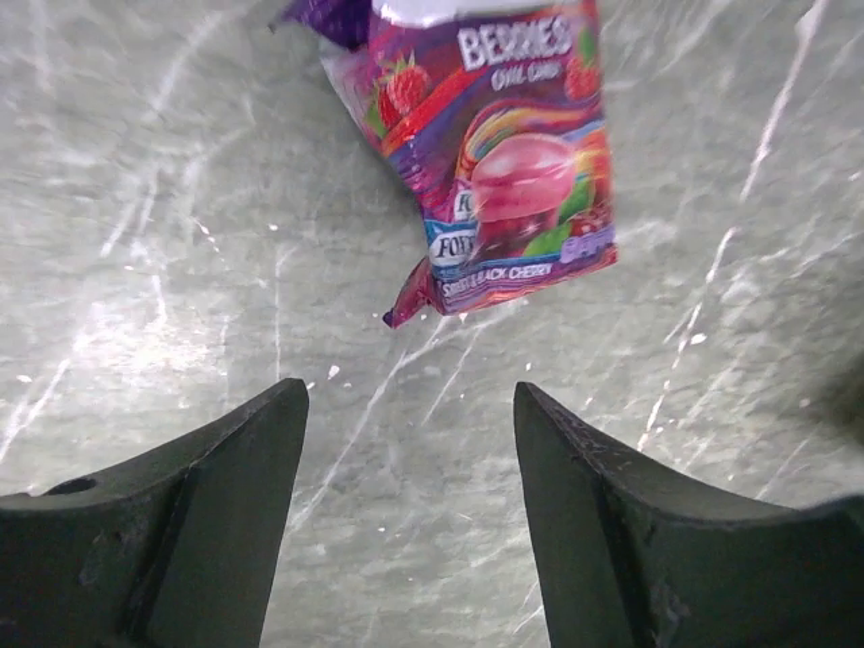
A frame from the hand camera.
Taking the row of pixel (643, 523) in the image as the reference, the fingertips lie above it.
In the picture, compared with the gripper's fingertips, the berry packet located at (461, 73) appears higher.
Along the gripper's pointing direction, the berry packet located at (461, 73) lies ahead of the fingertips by 77 mm.
